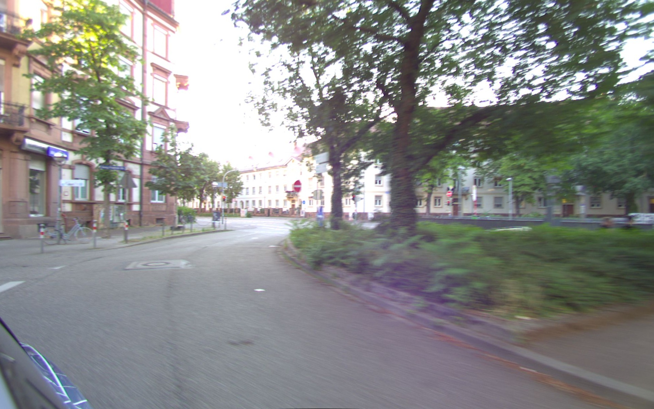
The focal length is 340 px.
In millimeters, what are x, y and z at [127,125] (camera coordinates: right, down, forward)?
(-9390, -3627, 16392)

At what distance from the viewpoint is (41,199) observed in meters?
17.0

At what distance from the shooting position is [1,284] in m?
6.60

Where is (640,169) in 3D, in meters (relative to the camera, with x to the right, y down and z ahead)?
(28.69, -2.95, 30.58)

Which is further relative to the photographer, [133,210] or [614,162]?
[614,162]

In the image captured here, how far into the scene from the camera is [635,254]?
5.76m

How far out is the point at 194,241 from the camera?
16.7 m

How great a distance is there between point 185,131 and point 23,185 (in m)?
15.0

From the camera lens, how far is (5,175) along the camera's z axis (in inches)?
570

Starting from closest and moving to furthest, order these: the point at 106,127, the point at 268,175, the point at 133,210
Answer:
the point at 106,127 → the point at 133,210 → the point at 268,175

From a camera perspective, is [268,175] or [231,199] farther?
[268,175]

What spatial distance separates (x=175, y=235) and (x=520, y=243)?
16.6 m

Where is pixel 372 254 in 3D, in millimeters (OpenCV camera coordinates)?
(1081, 1062, 7312)

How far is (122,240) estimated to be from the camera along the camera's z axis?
47.9 feet

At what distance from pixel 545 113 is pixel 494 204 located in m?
48.8

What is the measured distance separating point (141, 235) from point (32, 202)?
557 centimetres

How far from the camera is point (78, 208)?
19199 mm

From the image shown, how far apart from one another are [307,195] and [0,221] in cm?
4305

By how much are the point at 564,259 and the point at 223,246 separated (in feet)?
37.3

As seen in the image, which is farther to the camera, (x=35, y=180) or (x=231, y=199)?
(x=231, y=199)

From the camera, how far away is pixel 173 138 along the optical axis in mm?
22081

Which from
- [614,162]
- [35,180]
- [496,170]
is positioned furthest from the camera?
[496,170]

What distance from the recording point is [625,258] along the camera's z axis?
18.8 feet
